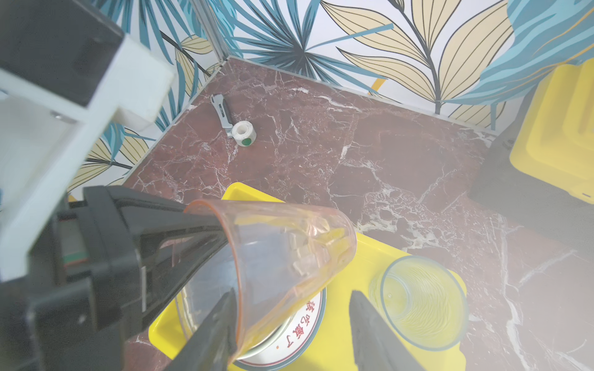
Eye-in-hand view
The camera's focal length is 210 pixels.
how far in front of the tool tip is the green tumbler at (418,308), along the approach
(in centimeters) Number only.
12.7
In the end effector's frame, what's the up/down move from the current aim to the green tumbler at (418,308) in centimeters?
down 20.1
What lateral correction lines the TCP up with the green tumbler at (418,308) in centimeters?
right 18.4
